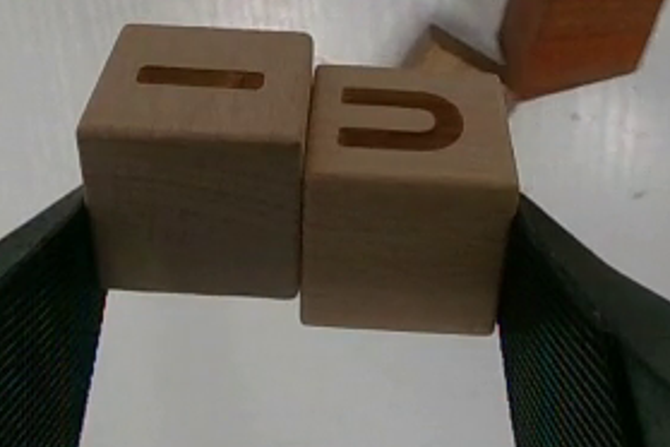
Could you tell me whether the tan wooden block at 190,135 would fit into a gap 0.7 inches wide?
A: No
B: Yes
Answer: A
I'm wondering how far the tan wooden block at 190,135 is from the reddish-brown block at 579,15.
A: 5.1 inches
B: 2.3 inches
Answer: A
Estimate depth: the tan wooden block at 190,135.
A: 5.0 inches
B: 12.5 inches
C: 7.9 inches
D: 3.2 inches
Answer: A
